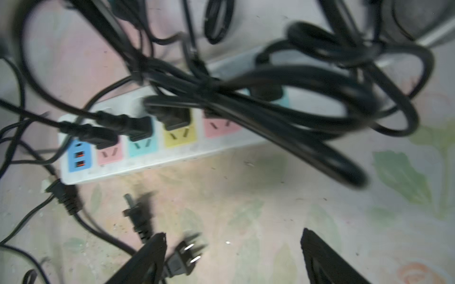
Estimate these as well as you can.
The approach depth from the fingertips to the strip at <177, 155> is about 2.7 inches.
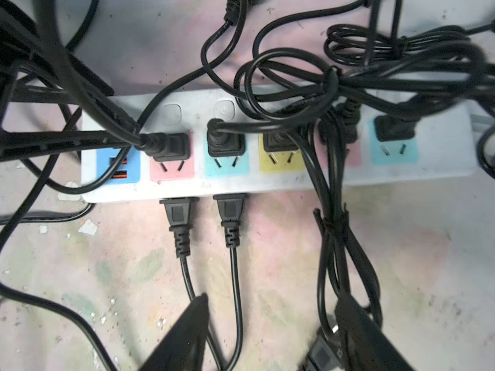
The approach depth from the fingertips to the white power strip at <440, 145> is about 4.1 inches.
